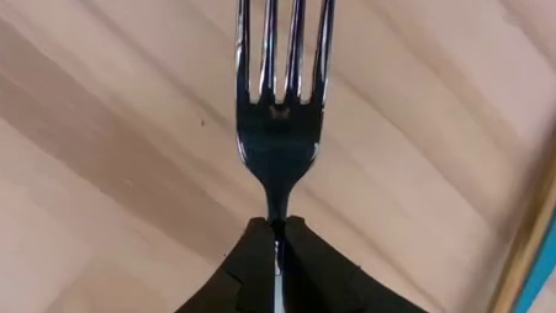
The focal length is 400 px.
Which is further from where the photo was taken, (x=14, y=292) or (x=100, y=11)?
(x=14, y=292)

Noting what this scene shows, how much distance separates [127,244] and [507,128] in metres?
0.152

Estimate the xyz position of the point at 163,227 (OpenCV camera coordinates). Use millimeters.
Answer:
(-45, 28, 153)

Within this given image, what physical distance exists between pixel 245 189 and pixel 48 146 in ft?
0.246

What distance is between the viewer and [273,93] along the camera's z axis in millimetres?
104

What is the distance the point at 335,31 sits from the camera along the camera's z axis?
0.462 ft

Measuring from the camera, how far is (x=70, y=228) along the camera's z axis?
14.9 cm

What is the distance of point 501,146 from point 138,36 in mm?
139

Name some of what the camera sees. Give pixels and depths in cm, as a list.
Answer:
- fork [280,141]: 10.4 cm

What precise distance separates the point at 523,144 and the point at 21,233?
197mm

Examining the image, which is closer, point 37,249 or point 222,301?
point 222,301

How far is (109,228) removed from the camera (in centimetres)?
15.1

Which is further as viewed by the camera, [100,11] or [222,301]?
[100,11]

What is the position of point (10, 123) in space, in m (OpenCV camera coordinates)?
(-0.097, -0.012, 0.137)

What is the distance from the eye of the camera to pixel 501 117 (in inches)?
6.13

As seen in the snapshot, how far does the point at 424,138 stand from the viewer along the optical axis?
6.09 inches

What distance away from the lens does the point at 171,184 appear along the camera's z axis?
149mm

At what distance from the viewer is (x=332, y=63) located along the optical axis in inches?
5.65
